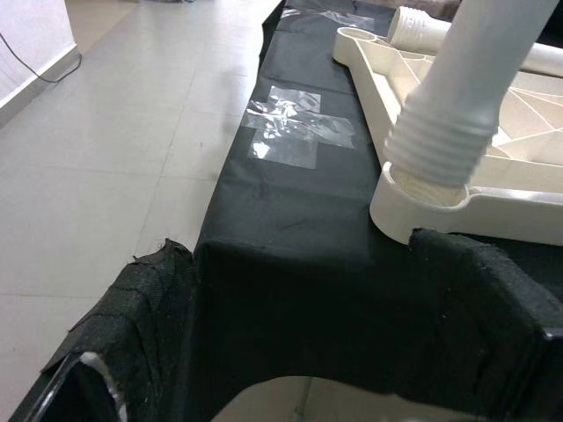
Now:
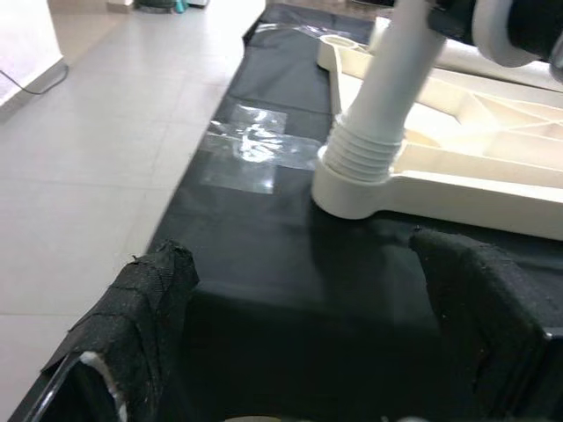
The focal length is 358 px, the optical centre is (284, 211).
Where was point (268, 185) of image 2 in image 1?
[312, 161]
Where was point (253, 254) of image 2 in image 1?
[306, 222]
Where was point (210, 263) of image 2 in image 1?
[267, 228]
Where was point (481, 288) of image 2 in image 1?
on the gripper
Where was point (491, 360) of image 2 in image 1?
on the gripper
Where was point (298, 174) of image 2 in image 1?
[339, 151]
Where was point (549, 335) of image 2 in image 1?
on the gripper
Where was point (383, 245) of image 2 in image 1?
hidden
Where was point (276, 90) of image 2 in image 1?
[308, 72]
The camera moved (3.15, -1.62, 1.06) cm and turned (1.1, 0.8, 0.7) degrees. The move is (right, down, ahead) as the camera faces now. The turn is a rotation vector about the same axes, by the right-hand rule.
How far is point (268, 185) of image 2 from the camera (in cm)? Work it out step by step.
Same point in image 1: (312, 161)
Lens distortion: small
Corrected for the turn = (312, 161) rotated by (-1.1, -0.8, -0.7) degrees = (306, 168)
Disparity in x = 306 - 268 = 38 px
Pixels from centre = 306 - 284 = 22 px
Depth = (focal length * move right - pixels from centre * move ahead) / disparity = (358 * 3.15 - 22 * 1.06) / 38 = (1127.7 - 23.32) / 38 = 1104.38 / 38 = 29.1 cm
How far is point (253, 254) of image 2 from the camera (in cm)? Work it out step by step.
Same point in image 1: (306, 222)
Lens distortion: small
Corrected for the turn = (306, 222) rotated by (-1.1, -0.8, -0.7) degrees = (301, 229)
Disparity in x = 301 - 253 = 48 px
Pixels from centre = 301 - 284 = 17 px
Depth = (focal length * move right - pixels from centre * move ahead) / disparity = (358 * 3.15 - 17 * 1.06) / 48 = (1127.7 - 18.02) / 48 = 1109.68 / 48 = 23.1 cm
